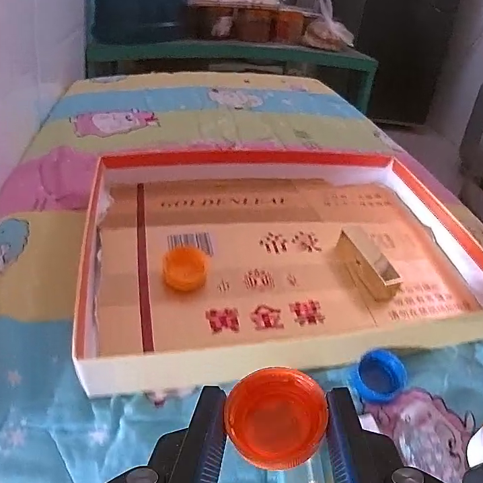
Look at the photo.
[request] To pan the camera from the translucent orange cap @ 275,418 toward the gold pack, which way should it not turn, right or left?
[reply] Left.
[request] To bring the translucent orange cap @ 275,418 into the middle of the view after focusing on the small orange cap @ 184,268, should I tell the operator to pan right or left?
[reply] Right.
[request] If a depth map placed the translucent orange cap @ 275,418 at the distance where the gold pack really is, would the mapped distance for the translucent orange cap @ 275,418 be too low or too high?
[reply] Too high.
[request] Suppose you list the objects from nearest to farthest relative to the camera. Is the translucent orange cap @ 275,418 listed earlier than the gold pack?
[reply] Yes.
[request] In a Ken Burns effect going from the gold pack to the small orange cap @ 184,268, does the view drift left or right?
[reply] Left.
